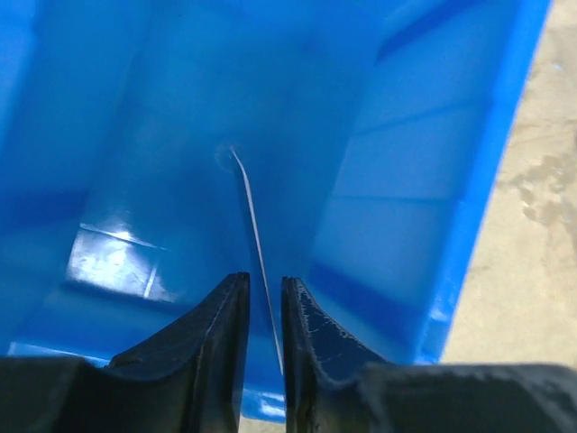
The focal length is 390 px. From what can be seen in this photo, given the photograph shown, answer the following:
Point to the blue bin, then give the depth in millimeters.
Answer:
(474, 180), 130 millimeters

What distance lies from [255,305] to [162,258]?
0.193 feet

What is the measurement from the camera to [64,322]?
6.70 inches

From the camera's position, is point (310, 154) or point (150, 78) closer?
point (150, 78)

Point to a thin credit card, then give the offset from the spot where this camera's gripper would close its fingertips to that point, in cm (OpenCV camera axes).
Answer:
[249,207], offset (-1.3, -3.0, 7.2)

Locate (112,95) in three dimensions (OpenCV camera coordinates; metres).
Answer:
(-0.083, -0.057, 0.181)

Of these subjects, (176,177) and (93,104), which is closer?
(93,104)

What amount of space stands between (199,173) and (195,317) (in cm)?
12.7

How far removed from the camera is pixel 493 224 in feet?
0.886

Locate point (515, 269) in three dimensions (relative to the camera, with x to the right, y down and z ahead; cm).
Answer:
(16.2, 3.8, 27.8)

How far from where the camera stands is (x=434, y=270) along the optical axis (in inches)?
5.16

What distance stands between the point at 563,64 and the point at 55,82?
0.318 metres

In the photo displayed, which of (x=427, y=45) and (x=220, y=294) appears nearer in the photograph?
(x=220, y=294)

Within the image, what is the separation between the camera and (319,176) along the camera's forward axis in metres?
0.230

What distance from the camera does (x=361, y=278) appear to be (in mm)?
174

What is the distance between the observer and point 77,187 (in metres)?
0.175

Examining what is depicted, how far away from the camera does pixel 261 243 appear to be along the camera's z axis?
8.80 inches

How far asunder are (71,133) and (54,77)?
0.109 feet

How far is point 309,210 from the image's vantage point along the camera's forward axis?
0.230 meters
